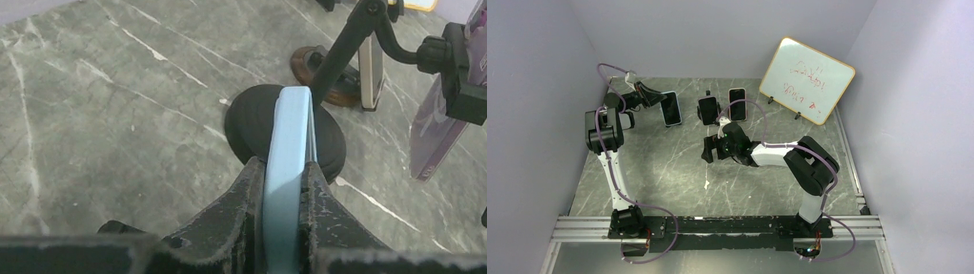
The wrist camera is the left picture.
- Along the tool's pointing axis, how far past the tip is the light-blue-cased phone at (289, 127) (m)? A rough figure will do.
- Approximately 0.01 m.
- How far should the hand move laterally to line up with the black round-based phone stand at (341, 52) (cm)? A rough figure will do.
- Maybe 3 cm right.
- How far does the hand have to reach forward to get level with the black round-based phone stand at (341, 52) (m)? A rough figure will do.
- About 0.15 m.
